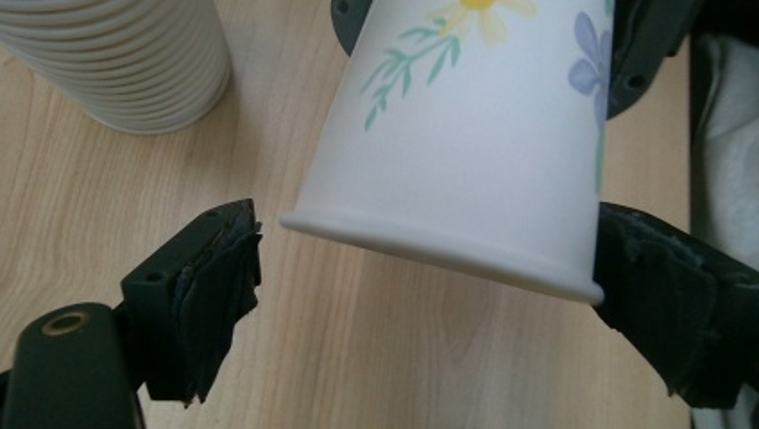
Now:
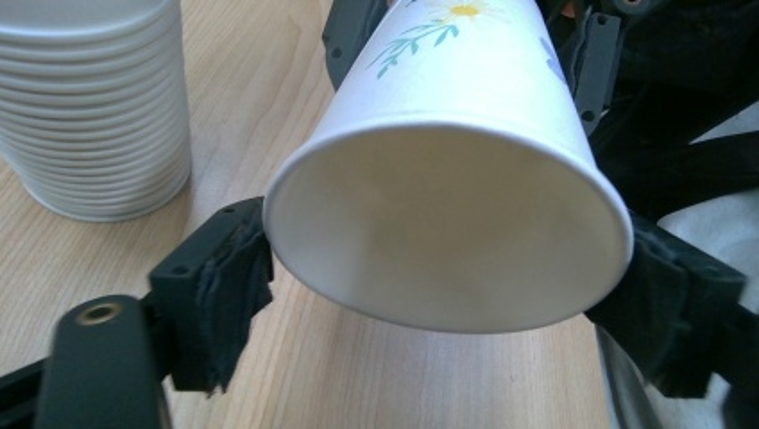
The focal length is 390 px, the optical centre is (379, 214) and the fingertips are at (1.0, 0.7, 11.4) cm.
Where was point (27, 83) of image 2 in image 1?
[26, 5]
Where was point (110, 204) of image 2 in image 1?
[159, 117]
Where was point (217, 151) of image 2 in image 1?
[254, 37]
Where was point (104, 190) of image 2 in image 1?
[149, 104]
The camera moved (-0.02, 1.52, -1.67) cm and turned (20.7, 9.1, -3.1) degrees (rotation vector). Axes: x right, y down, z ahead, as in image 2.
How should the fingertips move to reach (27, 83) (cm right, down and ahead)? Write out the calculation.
Same point in image 1: (26, 5)
Lens distortion: small
Without the rotation = (26, 5) rotated by (-20.7, -9.1, 3.1) degrees = (-35, 124)
Disparity in x = -35 - 27 = -62 px
Pixels from centre = -35 - 379 = -414 px
Depth = (focal length × move right - pixels from centre × move ahead) / disparity = (390 × (-0.02) - (-414) × (-1.67)) / (-62) = (-7.8 - 691.38) / (-62) = -699.18 / (-62) = 11.3 cm
Right of the camera = (x - centre x) × depth / focal length = (27 - 379) × 11.3 / 390 = -10.2 cm
Down from the camera = (y - centre y) × depth / focal length = (83 - 214) × 11.3 / 390 = -3.8 cm
From the fingertips = (right, down, depth) - fingertips = (-10.2, -3.8, 11.3) - (1.0, 0.7, 11.4) = (-11.2, -4.5, -0.1) cm
Would closing now pinch that exact spot? no
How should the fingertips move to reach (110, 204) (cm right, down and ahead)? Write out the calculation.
Same point in image 1: (159, 117)
Lens distortion: small
Without the rotation = (159, 117) rotated by (-20.7, -9.1, 3.1) degrees = (79, 243)
Disparity in y = 243 - 204 = 39 px
Pixels from centre = 243 - 214 = 29 px
Depth = (focal length × move down - pixels from centre × move ahead) / disparity = (390 × 1.52 - 29 × (-1.67)) / 39 = (592.8 - (-48.43)) / 39 = 641.23 / 39 = 16.4 cm
Right of the camera = (x - centre x) × depth / focal length = (110 - 379) × 16.4 / 390 = -11.3 cm
Down from the camera = (y - centre y) × depth / focal length = (204 - 214) × 16.4 / 390 = -0.4 cm
From the fingertips = (right, down, depth) - fingertips = (-11.3, -0.4, 16.4) - (1.0, 0.7, 11.4) = (-12.3, -1.1, 5.0) cm
Would closing now pinch that exact spot? no
